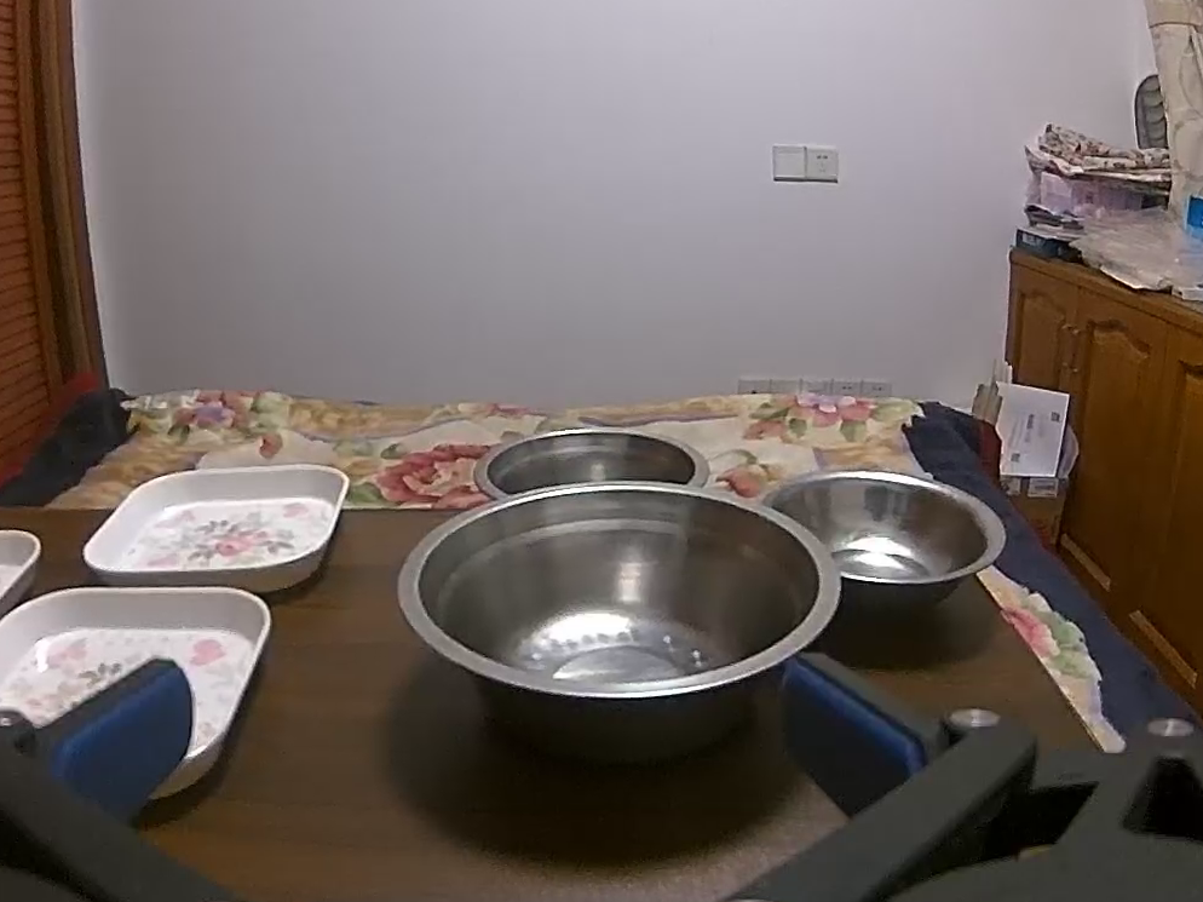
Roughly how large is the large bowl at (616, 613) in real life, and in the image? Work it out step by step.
Actual size ≈ 14.8 cm
Edges: (403, 615), (822, 631)
Size in the image = √((822 − 403)² + (631 − 615)²) = 419 px
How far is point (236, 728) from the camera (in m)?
0.348
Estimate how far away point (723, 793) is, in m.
0.296
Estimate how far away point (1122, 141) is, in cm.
187.1
